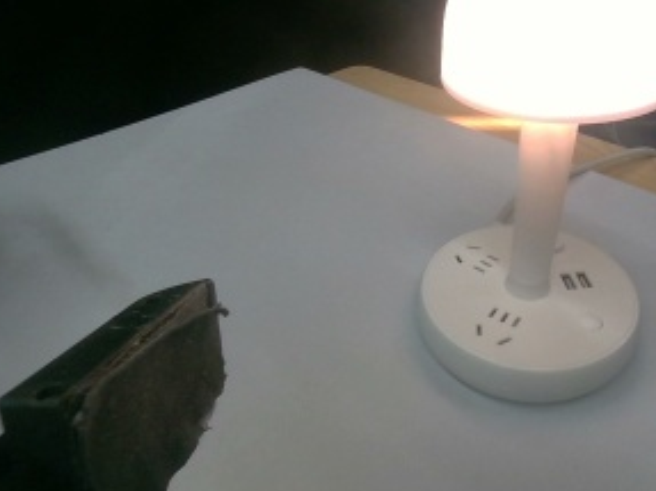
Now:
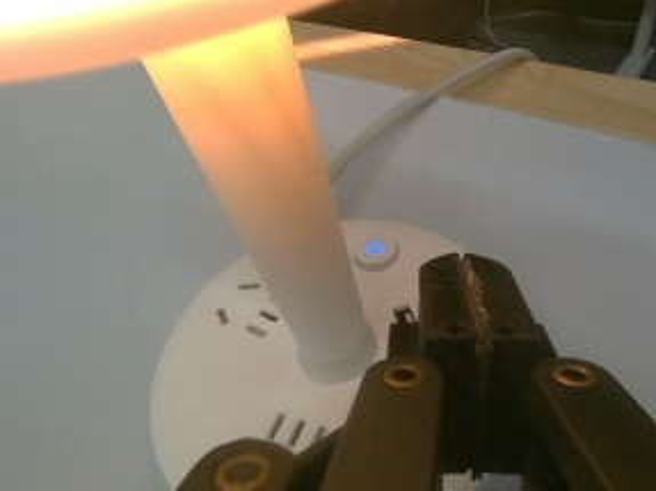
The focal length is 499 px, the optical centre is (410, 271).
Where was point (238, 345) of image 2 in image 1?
[468, 273]
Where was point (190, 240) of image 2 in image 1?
[417, 225]
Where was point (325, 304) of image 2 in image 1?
[541, 247]
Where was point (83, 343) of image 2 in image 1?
[355, 267]
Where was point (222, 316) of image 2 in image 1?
[458, 258]
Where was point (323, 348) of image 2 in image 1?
[527, 275]
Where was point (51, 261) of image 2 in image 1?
[330, 220]
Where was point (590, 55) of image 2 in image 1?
out of view
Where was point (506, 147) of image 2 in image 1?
[633, 209]
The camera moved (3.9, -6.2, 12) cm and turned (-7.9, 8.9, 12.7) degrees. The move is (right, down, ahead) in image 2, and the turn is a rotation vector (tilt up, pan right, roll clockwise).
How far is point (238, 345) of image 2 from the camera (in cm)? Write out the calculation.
In image 1: (468, 273)
Lens distortion: small
Without the rotation = (468, 273) rotated by (7.9, -8.9, -12.7) degrees = (382, 200)
Parallax in y = 200 - 345 = -145 px
Pixels from centre = 200 - 271 = -71 px
Depth = (focal length * move down - pixels from centre * move ahead) / parallax = (499 * (-6.2) - (-71) * 12) / (-145) = (-3093.8 - (-852)) / (-145) = -2241.8 / (-145) = 15.5 cm
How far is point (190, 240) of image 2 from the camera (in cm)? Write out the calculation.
In image 1: (417, 225)
Lens distortion: small
Without the rotation = (417, 225) rotated by (7.9, -8.9, -12.7) degrees = (320, 162)
Parallax in x = 320 - 190 = 130 px
Pixels from centre = 320 - 410 = -90 px
Depth = (focal length * move right - pixels from centre * move ahead) / parallax = (499 * 3.9 - (-90) * 12) / 130 = (1946.1 - (-1080)) / 130 = 3026.1 / 130 = 23.3 cm
